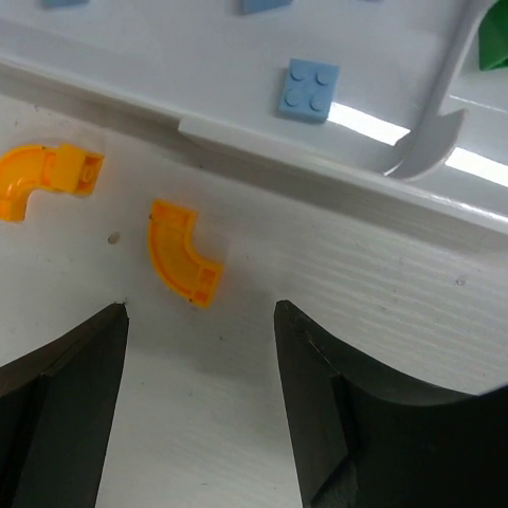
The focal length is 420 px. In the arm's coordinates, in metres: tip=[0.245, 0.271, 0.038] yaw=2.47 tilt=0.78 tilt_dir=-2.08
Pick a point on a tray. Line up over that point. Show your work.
Tray: pixel (192, 58)
Where the gripper would land: (205, 305)
Gap right in the picture ≈ -0.003 m
Gap up in the picture ≈ 0.089 m
Picture right, in the arm's axes = (cos(yaw), sin(yaw)) = (cos(2.47), sin(2.47)) = (-0.783, 0.622)
Picture up, in the arm's axes = (-sin(yaw), cos(yaw)) = (-0.622, -0.783)
Move = gap right * picture right + gap up * picture up = -0.003 * (-0.783, 0.622) + 0.089 * (-0.622, -0.783) = (-0.053, -0.072) m
Goal = tip + move = (0.245, 0.271) + (-0.053, -0.072) = (0.192, 0.199) m
Length of the move = sqrt((-0.053)^2 + (-0.072)^2) = 0.089 m
Lined up already (within 0.02 m)? 0.089 >= 0.02, so no
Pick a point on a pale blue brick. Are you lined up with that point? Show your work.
Pale blue brick: pixel (308, 87)
Where the gripper would land: (205, 305)
Gap right in the picture ≈ 0.037 m
Gap up in the picture ≈ 0.074 m
Picture right, in the arm's axes = (cos(yaw), sin(yaw)) = (cos(2.47), sin(2.47)) = (-0.783, 0.622)
Picture up, in the arm's axes = (-sin(yaw), cos(yaw)) = (-0.622, -0.783)
Move = gap right * picture right + gap up * picture up = 0.037 * (-0.783, 0.622) + 0.074 * (-0.622, -0.783) = (-0.075, -0.035) m
Goal = tip + move = (0.245, 0.271) + (-0.075, -0.035) = (0.170, 0.236) m
Length of the move = sqrt((-0.075)^2 + (-0.035)^2) = 0.083 m
Lined up (within 0.02 m)? 0.083 >= 0.02, so no
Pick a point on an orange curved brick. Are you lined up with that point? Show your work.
Orange curved brick: pixel (181, 254)
Where the gripper would land: (205, 305)
Gap right in the picture ≈ -0.009 m
Gap up in the picture ≈ 0.020 m
Picture right, in the arm's axes = (cos(yaw), sin(yaw)) = (cos(2.47), sin(2.47)) = (-0.783, 0.622)
Picture up, in the arm's axes = (-sin(yaw), cos(yaw)) = (-0.622, -0.783)
Move = gap right * picture right + gap up * picture up = -0.009 * (-0.783, 0.622) + 0.020 * (-0.622, -0.783) = (-0.005, -0.021) m
Goal = tip + move = (0.245, 0.271) + (-0.005, -0.021) = (0.240, 0.250) m
Length of the move = sqrt((-0.005)^2 + (-0.021)^2) = 0.022 m
Lined up (within 0.02 m)? 0.022 >= 0.02, so no
